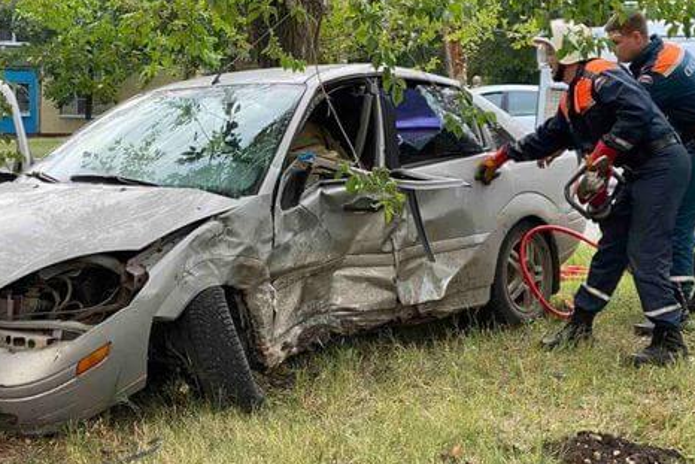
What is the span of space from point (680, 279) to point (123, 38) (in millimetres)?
3306

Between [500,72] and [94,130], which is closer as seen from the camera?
[94,130]

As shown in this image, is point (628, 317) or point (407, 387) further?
point (628, 317)

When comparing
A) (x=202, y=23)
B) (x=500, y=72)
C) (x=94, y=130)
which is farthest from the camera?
(x=500, y=72)

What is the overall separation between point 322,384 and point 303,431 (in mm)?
869

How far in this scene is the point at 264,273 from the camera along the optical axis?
14.5 ft

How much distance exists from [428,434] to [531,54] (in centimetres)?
2705

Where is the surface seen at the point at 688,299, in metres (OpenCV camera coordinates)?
(2.00, 0.39, 5.88)

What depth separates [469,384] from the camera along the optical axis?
187 inches

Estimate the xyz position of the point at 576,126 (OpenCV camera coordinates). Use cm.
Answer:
(121, -56, 531)

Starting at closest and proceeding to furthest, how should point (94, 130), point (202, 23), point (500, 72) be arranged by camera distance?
1. point (202, 23)
2. point (94, 130)
3. point (500, 72)

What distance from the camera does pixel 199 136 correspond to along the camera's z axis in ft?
16.2

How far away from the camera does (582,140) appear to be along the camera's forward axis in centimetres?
538

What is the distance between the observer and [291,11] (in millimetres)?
4195

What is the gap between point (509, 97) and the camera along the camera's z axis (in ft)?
54.9

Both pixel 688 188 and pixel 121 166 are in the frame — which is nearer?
pixel 121 166

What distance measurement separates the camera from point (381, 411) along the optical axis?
14.1 ft

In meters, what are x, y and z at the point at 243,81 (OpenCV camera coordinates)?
(-0.55, -0.80, 5.32)

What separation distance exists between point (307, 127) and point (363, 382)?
1.35 m

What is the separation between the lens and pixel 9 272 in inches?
151

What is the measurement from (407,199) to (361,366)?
0.89 meters

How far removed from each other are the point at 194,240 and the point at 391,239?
4.29ft

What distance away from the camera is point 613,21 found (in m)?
4.19
